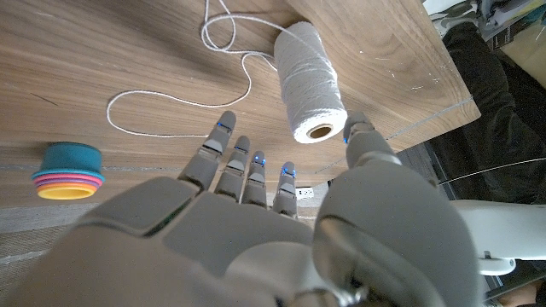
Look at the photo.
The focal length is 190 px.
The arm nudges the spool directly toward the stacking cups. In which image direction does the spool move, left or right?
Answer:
left
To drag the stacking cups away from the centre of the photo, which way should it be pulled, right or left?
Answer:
left
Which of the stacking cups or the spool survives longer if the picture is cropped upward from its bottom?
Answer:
the spool
